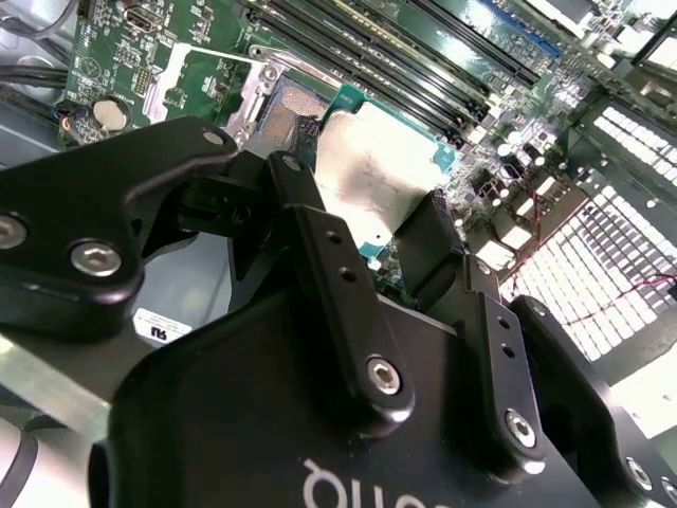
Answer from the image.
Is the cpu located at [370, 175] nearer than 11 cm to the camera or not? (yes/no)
No.

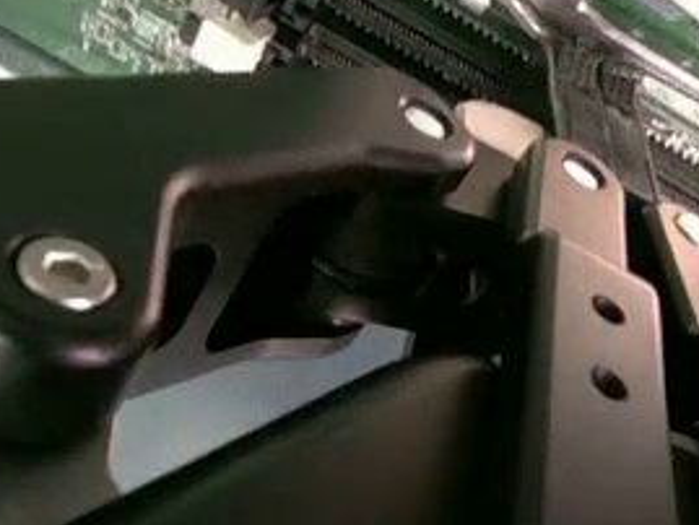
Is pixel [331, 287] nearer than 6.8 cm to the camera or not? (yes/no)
No.

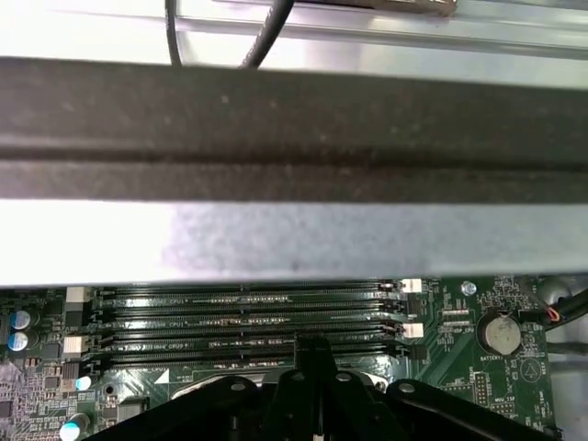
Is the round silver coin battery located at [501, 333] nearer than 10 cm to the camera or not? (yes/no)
No.

